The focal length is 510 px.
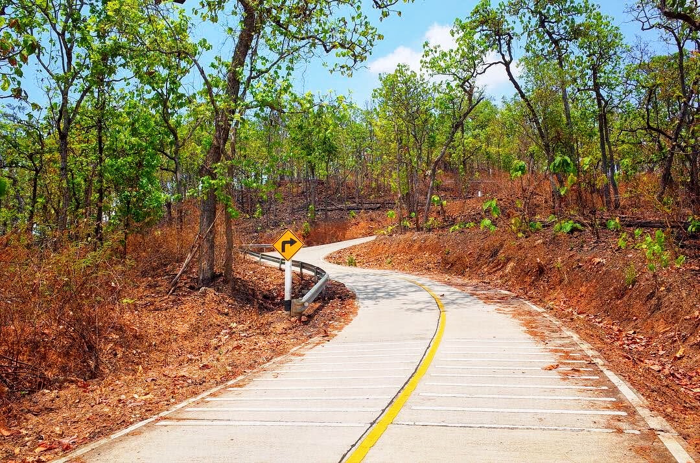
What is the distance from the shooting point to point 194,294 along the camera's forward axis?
16.4m

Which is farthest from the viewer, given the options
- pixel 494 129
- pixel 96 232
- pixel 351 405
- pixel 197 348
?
pixel 494 129

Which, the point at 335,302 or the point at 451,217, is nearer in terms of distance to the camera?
the point at 335,302

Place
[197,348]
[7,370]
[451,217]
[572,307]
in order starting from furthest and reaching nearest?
[451,217] > [572,307] > [197,348] > [7,370]

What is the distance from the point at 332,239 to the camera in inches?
1941

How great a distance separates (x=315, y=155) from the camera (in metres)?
46.7

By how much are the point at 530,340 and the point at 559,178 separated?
1282 cm

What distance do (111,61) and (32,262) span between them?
9.91m

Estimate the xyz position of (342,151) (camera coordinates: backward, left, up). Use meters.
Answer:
(-62.19, 0.91, 9.74)

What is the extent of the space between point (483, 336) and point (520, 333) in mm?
944

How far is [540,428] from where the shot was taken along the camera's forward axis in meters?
5.49

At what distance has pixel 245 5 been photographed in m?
16.5

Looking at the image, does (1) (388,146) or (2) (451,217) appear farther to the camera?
(1) (388,146)

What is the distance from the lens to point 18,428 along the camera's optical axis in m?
6.85

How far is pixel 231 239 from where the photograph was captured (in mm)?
17000

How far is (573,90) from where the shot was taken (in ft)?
77.7

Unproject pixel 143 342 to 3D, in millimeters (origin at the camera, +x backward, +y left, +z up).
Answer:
(-11477, 4654, -2499)

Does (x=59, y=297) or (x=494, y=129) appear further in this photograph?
(x=494, y=129)

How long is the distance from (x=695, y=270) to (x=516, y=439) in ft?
31.1

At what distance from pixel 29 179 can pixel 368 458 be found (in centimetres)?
2893

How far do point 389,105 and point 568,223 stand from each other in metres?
19.7

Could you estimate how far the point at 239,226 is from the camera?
73.9ft

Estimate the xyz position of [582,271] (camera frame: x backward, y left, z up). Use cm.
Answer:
(-1592, -727, -124)
